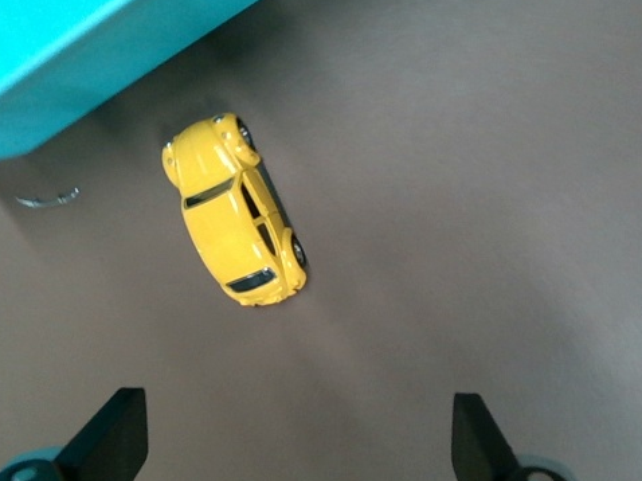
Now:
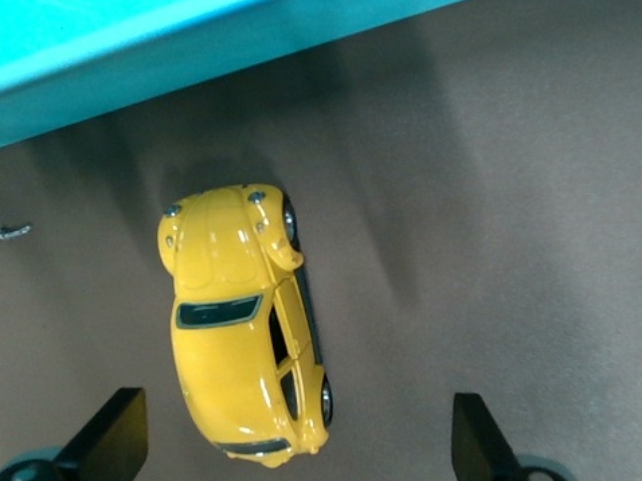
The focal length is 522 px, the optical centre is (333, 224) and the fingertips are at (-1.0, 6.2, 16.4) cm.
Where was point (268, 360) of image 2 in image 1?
[245, 213]
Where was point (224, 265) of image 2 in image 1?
[206, 165]
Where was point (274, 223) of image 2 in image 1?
[234, 134]
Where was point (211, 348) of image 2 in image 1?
[207, 215]
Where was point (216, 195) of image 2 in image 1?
[193, 126]
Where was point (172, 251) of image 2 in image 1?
[173, 167]
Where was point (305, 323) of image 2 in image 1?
[270, 198]
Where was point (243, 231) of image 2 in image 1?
[214, 142]
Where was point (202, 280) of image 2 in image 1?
[195, 179]
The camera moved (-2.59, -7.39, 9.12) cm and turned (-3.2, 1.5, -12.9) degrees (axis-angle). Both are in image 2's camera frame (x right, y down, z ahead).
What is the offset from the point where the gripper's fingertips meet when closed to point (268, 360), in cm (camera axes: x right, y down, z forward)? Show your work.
Match in image 1: (245, 213)
Lens distortion: small
With the camera's turn undone = (245, 213) rotated by (3.2, -1.5, 12.9) degrees = (239, 163)
Disparity in y = 163 - 360 = -197 px
Pixels from centre = 163 - 224 = -61 px
Depth = (focal length * move down - pixels from centre * move ahead) / disparity = (522 * (-7.39) - (-61) * 9.12) / (-197) = (-3857.58 - (-556.32)) / (-197) = -3301.26 / (-197) = 16.8 cm
Right of the camera = (x - centre x) * depth / focal length = (268 - 333) * 16.8 / 522 = -2.1 cm
Down from the camera = (y - centre y) * depth / focal length = (360 - 224) * 16.8 / 522 = 4.4 cm
From the fingertips = (right, down, depth) - fingertips = (-2.1, 4.4, 16.8) - (-1.0, 6.2, 16.4) = (-1.1, -1.8, 0.4) cm
If I closed now, would that point be between the fingertips? no
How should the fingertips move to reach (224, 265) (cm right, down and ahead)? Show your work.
Match in image 1: (206, 165)
Lens distortion: small
With the camera's turn undone = (206, 165) rotated by (3.2, -1.5, 12.9) degrees = (210, 106)
Disparity in y = 106 - 265 = -159 px
Pixels from centre = 106 - 224 = -118 px
Depth = (focal length * move down - pixels from centre * move ahead) / disparity = (522 * (-7.39) - (-118) * 9.12) / (-159) = (-3857.58 - (-1076.16)) / (-159) = -2781.42 / (-159) = 17.5 cm
Right of the camera = (x - centre x) * depth / focal length = (224 - 333) * 17.5 / 522 = -3.7 cm
Down from the camera = (y - centre y) * depth / focal length = (265 - 224) * 17.5 / 522 = 1.4 cm
From the fingertips = (right, down, depth) - fingertips = (-3.7, 1.4, 17.5) - (-1.0, 6.2, 16.4) = (-2.7, -4.8, 1.1) cm
If I closed now, would that point be between the fingertips? no
